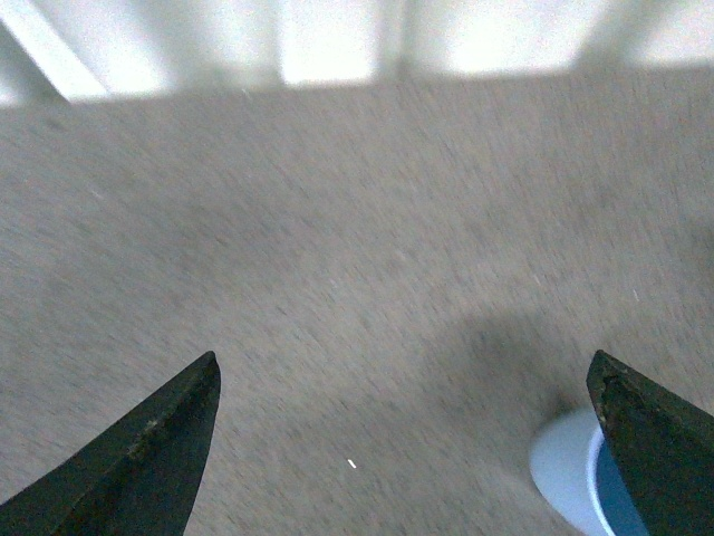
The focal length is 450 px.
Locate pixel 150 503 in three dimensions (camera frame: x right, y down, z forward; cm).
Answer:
(-3.4, 3.8, 7.3)

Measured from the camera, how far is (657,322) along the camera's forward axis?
0.34 metres

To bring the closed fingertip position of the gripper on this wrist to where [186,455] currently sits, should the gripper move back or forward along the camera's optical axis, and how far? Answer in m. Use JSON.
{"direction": "back", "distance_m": 0.017}

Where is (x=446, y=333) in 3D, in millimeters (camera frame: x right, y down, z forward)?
(68, 45, 339)

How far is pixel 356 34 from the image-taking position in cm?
37.8

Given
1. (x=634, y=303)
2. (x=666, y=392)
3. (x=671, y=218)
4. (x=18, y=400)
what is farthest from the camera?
(x=671, y=218)

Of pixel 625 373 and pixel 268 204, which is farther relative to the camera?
pixel 268 204

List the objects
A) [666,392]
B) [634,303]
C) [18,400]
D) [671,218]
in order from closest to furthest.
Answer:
[666,392], [18,400], [634,303], [671,218]

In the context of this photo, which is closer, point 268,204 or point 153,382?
point 153,382

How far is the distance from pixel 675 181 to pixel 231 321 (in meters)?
0.40

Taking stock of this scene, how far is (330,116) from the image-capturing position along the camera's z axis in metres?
0.41

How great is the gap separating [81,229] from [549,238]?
390 mm

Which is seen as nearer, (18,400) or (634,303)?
(18,400)

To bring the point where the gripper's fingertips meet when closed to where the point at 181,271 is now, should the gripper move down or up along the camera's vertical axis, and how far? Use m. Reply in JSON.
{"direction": "up", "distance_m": 0.024}

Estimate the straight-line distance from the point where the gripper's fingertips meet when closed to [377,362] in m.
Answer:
0.23

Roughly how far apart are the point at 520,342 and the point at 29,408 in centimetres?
36.2

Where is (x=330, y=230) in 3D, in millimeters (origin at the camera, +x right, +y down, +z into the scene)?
(-22, -37, 371)

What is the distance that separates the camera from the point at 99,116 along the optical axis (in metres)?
0.41

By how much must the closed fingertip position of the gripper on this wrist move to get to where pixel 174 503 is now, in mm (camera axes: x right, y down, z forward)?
(-42, 21, -20)

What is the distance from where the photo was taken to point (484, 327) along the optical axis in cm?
34.1

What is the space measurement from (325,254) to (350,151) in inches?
4.07

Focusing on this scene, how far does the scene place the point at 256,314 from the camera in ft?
1.13

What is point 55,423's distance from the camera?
0.31 meters

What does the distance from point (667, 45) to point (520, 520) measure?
1.436 ft

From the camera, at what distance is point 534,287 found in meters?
0.35

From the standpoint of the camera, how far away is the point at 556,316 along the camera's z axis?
34.5 centimetres

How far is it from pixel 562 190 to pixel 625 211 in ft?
0.18
